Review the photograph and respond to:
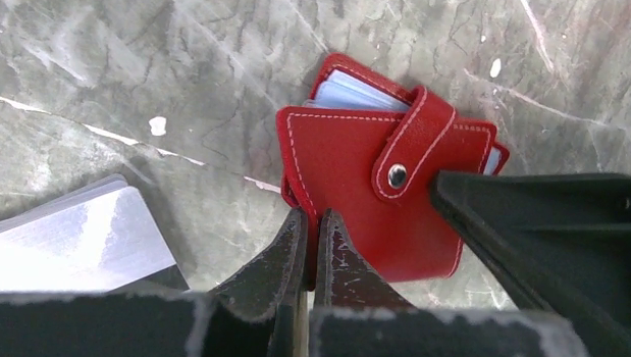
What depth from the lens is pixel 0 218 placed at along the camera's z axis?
15.8 cm

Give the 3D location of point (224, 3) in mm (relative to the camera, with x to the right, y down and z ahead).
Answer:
(-31, -60, 150)

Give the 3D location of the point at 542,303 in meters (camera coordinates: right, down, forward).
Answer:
(0.079, 0.043, 0.149)

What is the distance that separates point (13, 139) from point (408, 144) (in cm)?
13.7

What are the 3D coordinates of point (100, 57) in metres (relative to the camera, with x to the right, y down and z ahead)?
(-0.070, -0.040, 0.147)

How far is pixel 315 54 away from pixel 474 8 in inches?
2.78

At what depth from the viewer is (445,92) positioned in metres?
0.188

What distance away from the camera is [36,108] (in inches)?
5.80

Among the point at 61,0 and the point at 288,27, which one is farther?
the point at 288,27

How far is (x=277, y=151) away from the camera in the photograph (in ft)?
0.579

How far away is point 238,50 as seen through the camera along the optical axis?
6.21 inches

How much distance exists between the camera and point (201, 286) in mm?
190

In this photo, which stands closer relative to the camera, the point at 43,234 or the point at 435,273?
the point at 43,234

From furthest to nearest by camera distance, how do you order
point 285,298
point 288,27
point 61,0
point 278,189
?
point 278,189 > point 288,27 > point 61,0 > point 285,298

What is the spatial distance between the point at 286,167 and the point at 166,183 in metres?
0.052

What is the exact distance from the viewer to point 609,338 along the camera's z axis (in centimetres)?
13.0

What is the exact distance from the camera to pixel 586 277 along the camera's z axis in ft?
0.487

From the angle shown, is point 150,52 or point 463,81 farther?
point 463,81

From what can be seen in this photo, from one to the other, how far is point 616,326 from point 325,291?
105 mm

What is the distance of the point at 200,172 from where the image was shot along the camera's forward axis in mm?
171

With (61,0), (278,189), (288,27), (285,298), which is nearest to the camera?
(285,298)

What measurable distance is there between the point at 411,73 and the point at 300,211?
0.082 m
